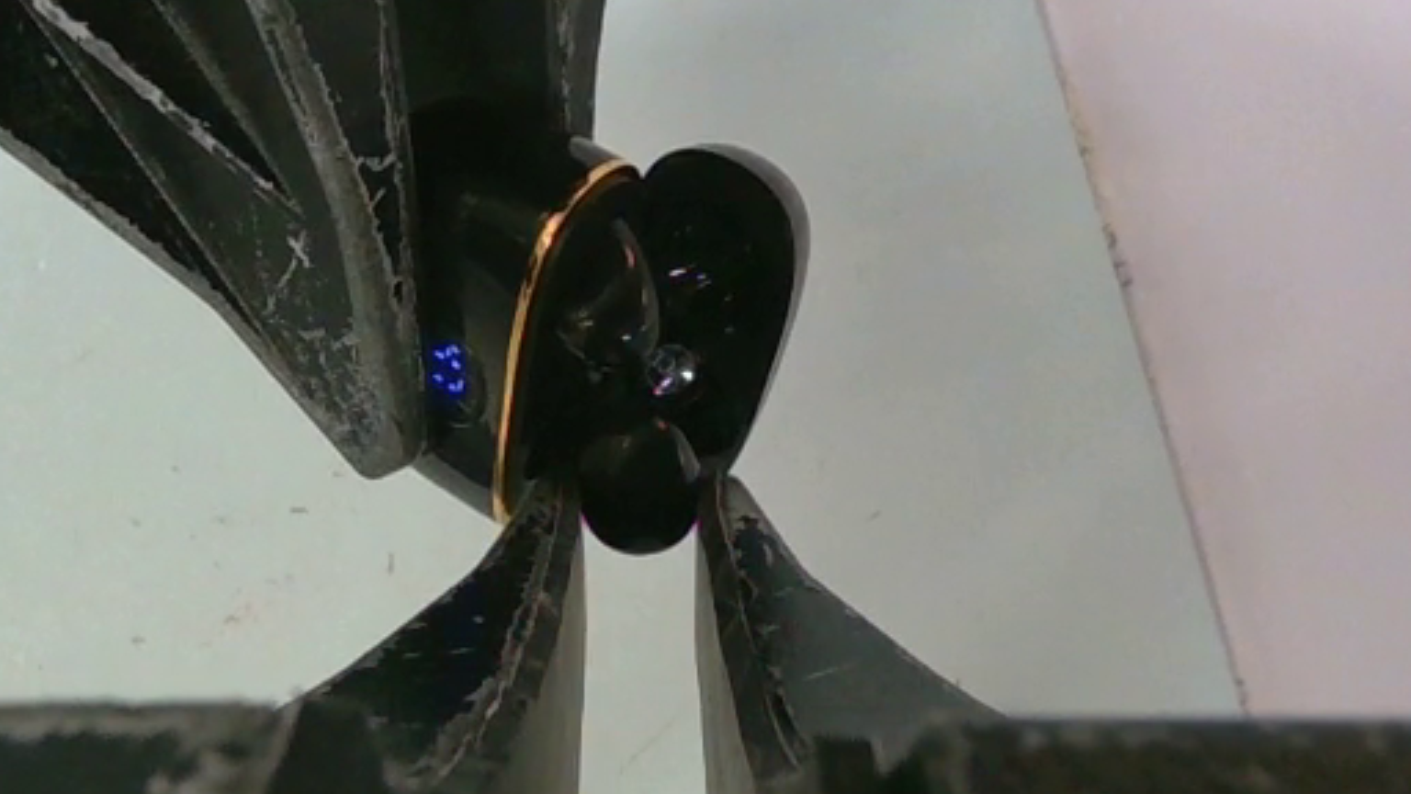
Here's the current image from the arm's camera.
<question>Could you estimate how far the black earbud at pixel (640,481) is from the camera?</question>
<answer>~5.4 in.</answer>
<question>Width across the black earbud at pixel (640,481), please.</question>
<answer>~0.6 in.</answer>
